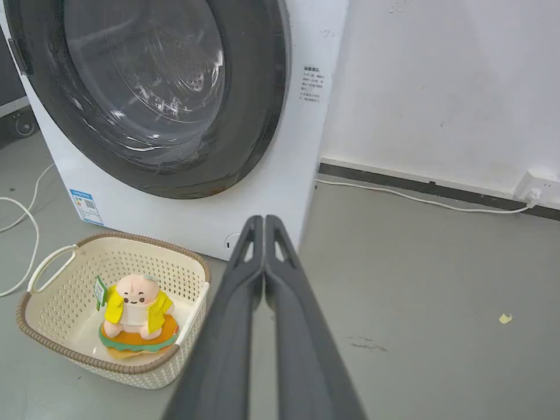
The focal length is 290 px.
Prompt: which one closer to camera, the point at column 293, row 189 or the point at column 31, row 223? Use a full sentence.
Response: In the depth comparison of the point at column 293, row 189 and the point at column 31, row 223, the closer one is the point at column 293, row 189.

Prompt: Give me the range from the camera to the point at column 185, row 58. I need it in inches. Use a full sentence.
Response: Measured from the camera, the point at column 185, row 58 is 18.0 inches away.

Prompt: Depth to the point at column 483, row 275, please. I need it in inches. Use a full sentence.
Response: Looking through the camera, the point at column 483, row 275 is about 31.2 inches away.

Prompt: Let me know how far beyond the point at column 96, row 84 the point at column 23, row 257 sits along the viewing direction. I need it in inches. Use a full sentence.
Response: The camera's distance to the point at column 23, row 257 is greater than its distance to the point at column 96, row 84 by 6.7 inches.

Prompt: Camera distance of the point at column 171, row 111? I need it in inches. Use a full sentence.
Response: The point at column 171, row 111 appears at a camera distance of 20.6 inches.

